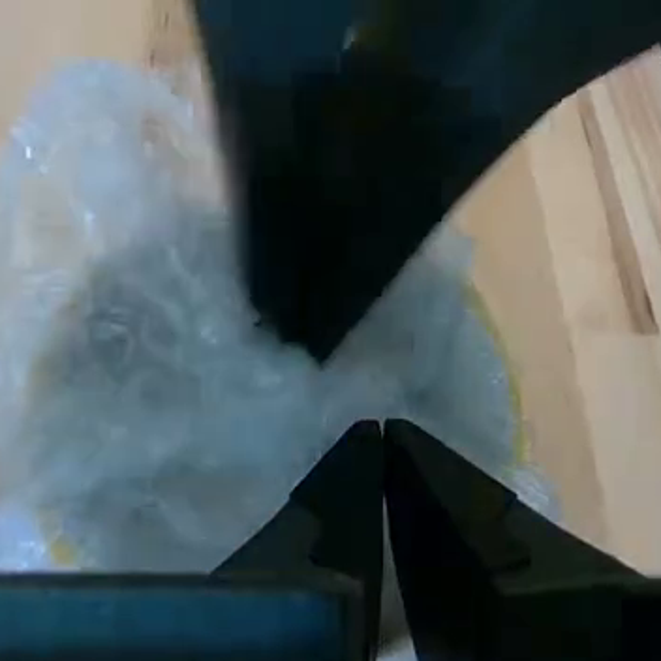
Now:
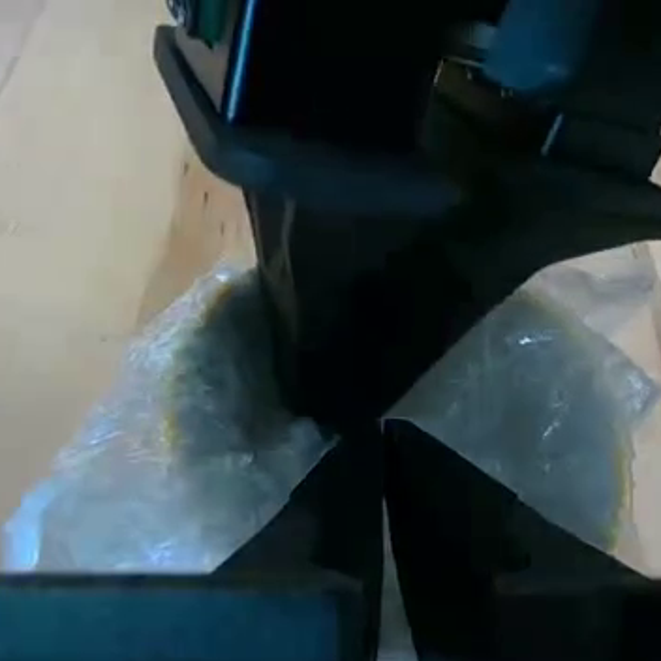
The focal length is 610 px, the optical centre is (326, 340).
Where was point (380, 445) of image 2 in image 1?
on the gripper
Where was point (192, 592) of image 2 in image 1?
on the gripper
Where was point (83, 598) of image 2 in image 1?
on the gripper
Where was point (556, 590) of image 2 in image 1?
on the gripper
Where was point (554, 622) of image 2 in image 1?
on the gripper
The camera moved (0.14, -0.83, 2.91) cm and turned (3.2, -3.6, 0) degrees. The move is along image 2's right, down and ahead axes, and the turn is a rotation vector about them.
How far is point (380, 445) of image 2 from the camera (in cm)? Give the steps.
In image 1: it moves with the camera, so can't triangulate
Estimated depth ≈ 9.3 cm
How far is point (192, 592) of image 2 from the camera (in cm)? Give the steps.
In image 1: it moves with the camera, so can't triangulate
Estimated depth ≈ 3.4 cm
